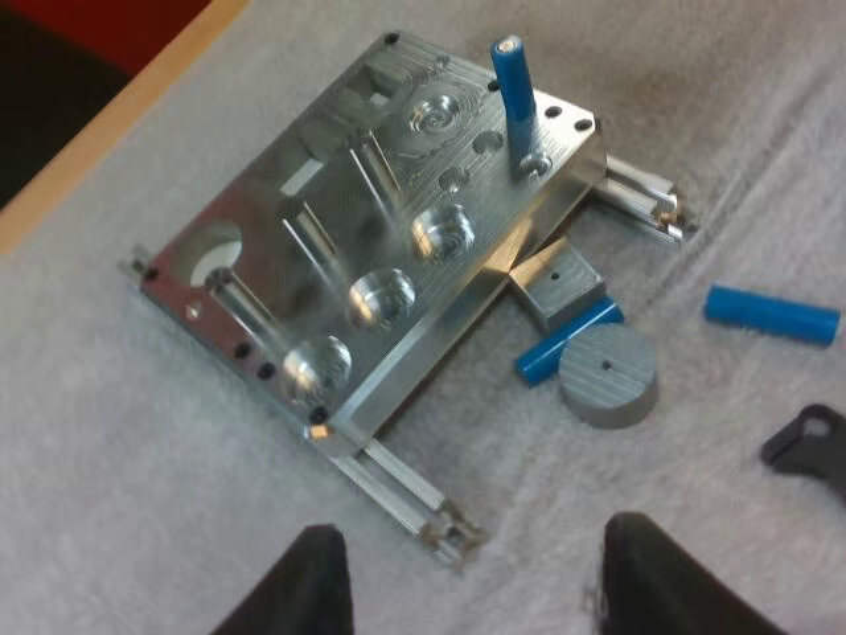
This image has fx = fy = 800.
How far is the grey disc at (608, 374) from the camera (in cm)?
41.9
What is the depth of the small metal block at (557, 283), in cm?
44.7
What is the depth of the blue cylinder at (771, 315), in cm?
42.2
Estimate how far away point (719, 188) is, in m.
0.485
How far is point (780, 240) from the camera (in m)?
0.458
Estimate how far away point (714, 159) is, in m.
0.497
